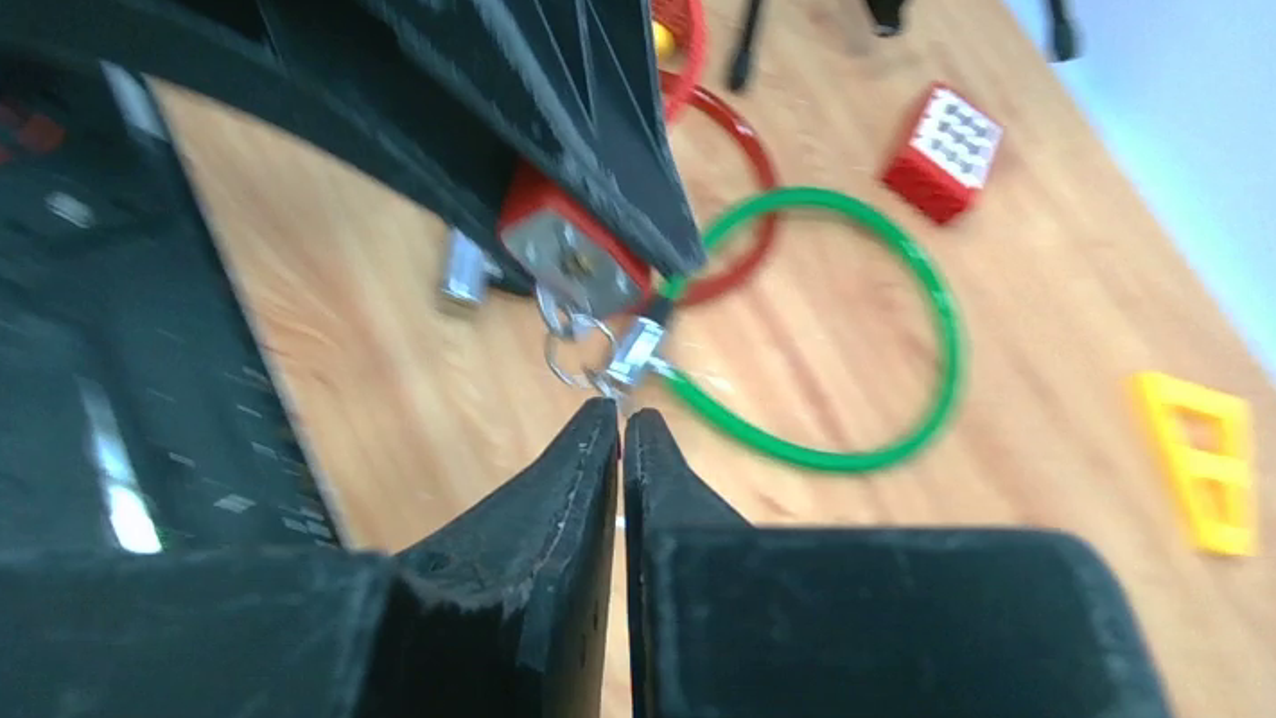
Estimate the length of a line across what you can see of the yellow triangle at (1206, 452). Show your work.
Real span ≈ 12.2 cm
Edge pixels: (1187, 383), (1234, 553)
Span in pixels = sqrt((1234 - 1187)^2 + (553 - 383)^2) = 176 px
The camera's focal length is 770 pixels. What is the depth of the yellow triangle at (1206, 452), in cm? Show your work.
Depth = focal length * real span / span in pixels = 770 * 12.2 / 176 = 53.4 cm
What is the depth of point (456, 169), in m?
0.148
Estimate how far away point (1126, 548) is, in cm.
50.6
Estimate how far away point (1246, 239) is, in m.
0.645
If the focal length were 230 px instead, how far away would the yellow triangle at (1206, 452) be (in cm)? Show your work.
Depth = focal length * real span / span in pixels = 230 * 12.2 / 176 = 15.9 cm
